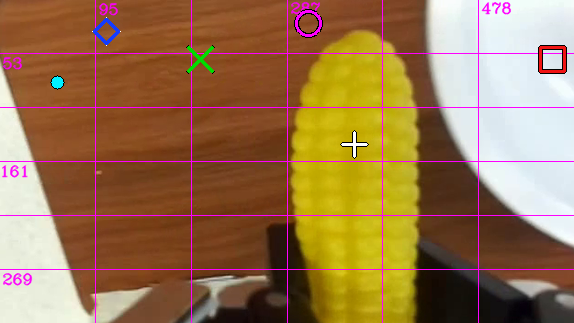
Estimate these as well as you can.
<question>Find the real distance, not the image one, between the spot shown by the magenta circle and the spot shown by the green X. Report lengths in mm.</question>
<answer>55</answer>
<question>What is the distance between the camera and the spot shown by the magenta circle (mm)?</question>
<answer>317</answer>
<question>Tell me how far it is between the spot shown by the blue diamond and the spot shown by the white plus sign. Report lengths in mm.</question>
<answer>212</answer>
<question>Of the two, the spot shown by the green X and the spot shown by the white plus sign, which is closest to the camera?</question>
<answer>spot shown by the white plus sign</answer>
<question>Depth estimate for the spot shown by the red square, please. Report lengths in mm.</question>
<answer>290</answer>
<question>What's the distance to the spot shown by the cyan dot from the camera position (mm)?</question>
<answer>339</answer>
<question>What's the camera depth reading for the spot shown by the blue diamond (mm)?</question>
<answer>326</answer>
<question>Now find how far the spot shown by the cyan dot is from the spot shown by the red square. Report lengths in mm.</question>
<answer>232</answer>
